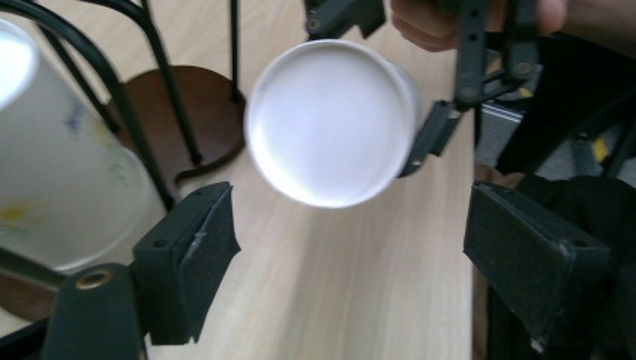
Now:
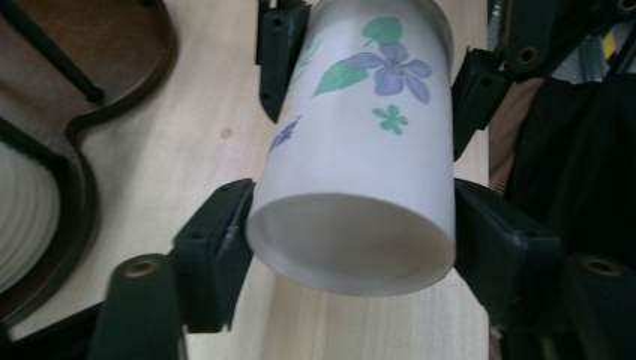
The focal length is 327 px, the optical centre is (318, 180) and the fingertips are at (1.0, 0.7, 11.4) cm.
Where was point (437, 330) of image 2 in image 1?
[429, 357]
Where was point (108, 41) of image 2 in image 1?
[208, 123]
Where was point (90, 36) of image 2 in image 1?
[196, 119]
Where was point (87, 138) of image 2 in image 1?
[184, 186]
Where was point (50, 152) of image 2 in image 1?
[168, 192]
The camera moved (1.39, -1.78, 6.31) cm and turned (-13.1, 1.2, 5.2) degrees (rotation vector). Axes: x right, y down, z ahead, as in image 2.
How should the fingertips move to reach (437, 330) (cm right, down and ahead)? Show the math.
In image 1: (429, 357)
Lens distortion: small
Without the rotation = (429, 357) rotated by (13.1, -1.2, -5.2) degrees = (423, 260)
Disparity in y = 260 − 330 = -70 px
Pixels from centre = 260 − 180 = 80 px
Depth = (focal length × move down − pixels from centre × move ahead) / disparity = (327 × (-1.78) − 80 × 6.31) / (-70) = (-582.06 − 504.8) / (-70) = -1086.86 / (-70) = 15.5 cm
Right of the camera = (x − centre x) × depth / focal length = (437 − 318) × 15.5 / 327 = 5.6 cm
Down from the camera = (y − centre y) × depth / focal length = (330 − 180) × 15.5 / 327 = 7.1 cm
From the fingertips = (right, down, depth) − fingertips = (5.6, 7.1, 15.5) − (1.0, 0.7, 11.4) = (4.6, 6.4, 4.1) cm
Would the fingertips close on that exact spot? no
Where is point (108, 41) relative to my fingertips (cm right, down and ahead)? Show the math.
In image 1: (208, 123)
Lens distortion: small
Without the rotation = (208, 123) rotated by (13.1, -1.2, -5.2) degrees = (184, 52)
Disparity in x = 184 − 108 = 76 px
Pixels from centre = 184 − 318 = -134 px
Depth = (focal length × move right − pixels from centre × move ahead) / disparity = (327 × 1.39 − (-134) × 6.31) / 76 = (454.53 − (-845.54)) / 76 = 1300.07 / 76 = 17.1 cm
Right of the camera ≈ -11.1 cm
Down from the camera ≈ -7.4 cm
From the fingertips = (right, down, depth) − fingertips = (-11.1, -7.4, 17.1) − (1.0, 0.7, 11.4) = (-12.1, -8.1, 5.7) cm
Would the fingertips close on that exact spot? no
